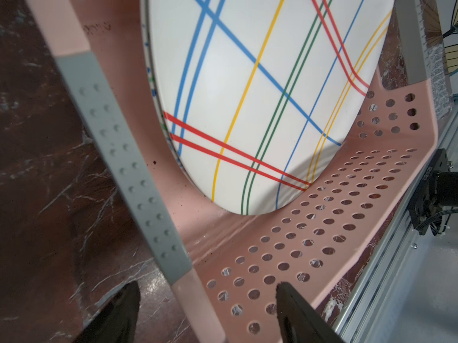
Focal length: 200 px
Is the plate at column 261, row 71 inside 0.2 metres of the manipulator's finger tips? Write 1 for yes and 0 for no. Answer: 1
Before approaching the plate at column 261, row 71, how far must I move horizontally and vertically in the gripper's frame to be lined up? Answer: 0.034 metres right and 0.087 metres up
